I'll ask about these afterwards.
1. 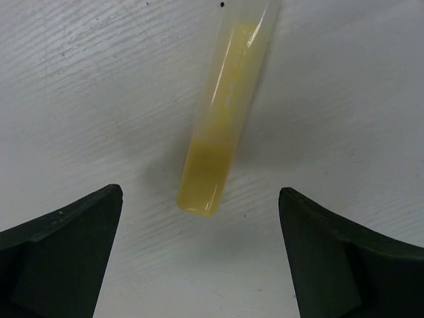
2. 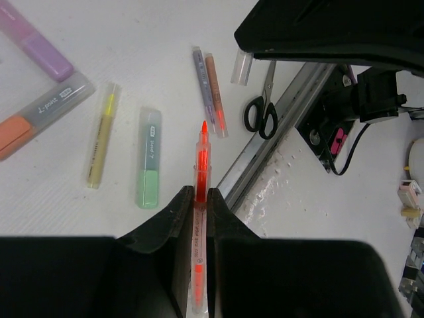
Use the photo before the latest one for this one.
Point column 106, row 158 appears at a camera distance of 16.5 centimeters.
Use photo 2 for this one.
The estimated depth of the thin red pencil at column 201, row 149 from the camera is 13.3 centimeters.
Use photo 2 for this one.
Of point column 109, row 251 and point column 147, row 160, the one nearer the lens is point column 109, row 251.
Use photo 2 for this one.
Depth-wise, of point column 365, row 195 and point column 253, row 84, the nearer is point column 253, row 84.
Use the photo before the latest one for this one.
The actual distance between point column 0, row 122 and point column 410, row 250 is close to 19.0 centimeters.
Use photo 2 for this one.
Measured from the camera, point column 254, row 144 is 39.9 centimeters away.
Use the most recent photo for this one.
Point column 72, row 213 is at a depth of 26.8 centimeters.
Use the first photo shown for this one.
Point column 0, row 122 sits 15.7 centimeters from the camera.
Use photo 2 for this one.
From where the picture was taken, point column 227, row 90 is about 37.7 centimeters away.
